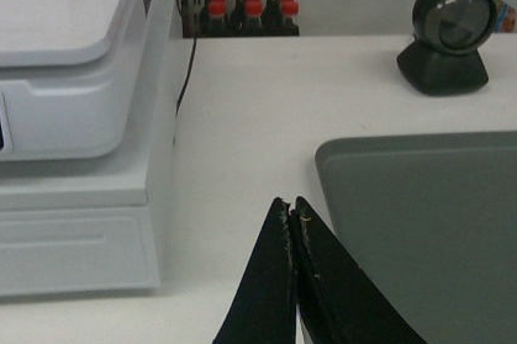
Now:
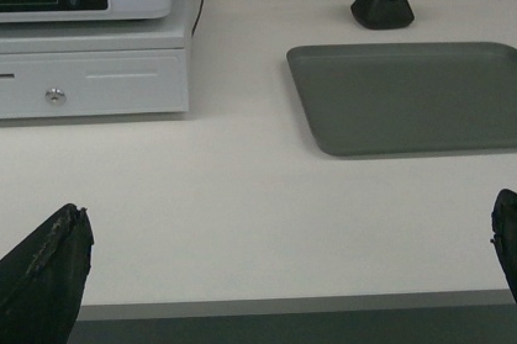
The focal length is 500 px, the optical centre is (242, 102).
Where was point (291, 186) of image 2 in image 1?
out of view
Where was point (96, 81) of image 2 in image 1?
[0, 254]
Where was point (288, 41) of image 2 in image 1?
[313, 117]
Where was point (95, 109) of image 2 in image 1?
[3, 290]
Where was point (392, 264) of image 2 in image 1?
out of view
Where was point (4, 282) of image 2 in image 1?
on the gripper
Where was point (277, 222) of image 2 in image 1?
out of view
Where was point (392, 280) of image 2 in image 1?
out of view
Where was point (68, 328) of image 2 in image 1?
on the gripper
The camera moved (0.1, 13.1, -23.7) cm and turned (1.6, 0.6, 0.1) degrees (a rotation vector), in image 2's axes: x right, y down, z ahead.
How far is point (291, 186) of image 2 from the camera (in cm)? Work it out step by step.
Same point in image 1: out of view, so can't triangulate
Depth ~ 48.9 cm
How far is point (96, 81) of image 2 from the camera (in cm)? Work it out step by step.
Same point in image 1: (0, 254)
Lens distortion: small
Without the rotation = (0, 254) rotated by (-1.6, -0.6, -0.1) degrees = (-8, 271)
Shift in y = 271 - 81 = 190 px
Pixels from centre = 271 - 102 = 169 px
Depth = (focal length * move down - pixels from centre * move ahead) / shift = (500 * 13.1 - 169 * (-23.7)) / 190 = (6550 - (-4005.3)) / 190 = 10555.3 / 190 = 55.6 cm
